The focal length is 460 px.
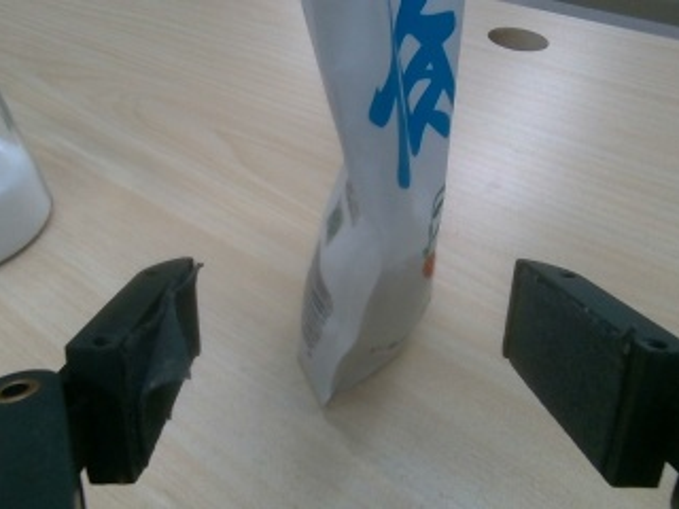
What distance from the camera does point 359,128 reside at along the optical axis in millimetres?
94

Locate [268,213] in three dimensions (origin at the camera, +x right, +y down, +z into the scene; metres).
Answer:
(-0.036, -0.021, 0.231)

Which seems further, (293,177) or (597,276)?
(293,177)

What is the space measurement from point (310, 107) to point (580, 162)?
0.540ft

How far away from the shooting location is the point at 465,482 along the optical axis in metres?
0.151

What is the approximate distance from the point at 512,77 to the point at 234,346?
281 mm

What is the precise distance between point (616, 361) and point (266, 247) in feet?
0.536

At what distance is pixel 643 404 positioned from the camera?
0.069 meters

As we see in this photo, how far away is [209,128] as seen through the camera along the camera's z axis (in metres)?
0.280

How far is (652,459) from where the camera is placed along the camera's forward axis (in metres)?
0.072

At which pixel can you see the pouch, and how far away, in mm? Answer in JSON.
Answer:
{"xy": [380, 213], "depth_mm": 102}

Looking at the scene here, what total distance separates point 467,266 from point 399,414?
0.080 meters

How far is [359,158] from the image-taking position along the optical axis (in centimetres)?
9.7

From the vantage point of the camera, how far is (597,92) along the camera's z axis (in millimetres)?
328

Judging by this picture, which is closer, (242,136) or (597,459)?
(597,459)

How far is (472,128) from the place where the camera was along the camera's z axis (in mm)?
291

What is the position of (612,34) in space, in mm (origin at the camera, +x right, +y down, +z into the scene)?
(225, -182, 394)

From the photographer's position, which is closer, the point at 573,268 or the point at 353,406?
the point at 353,406
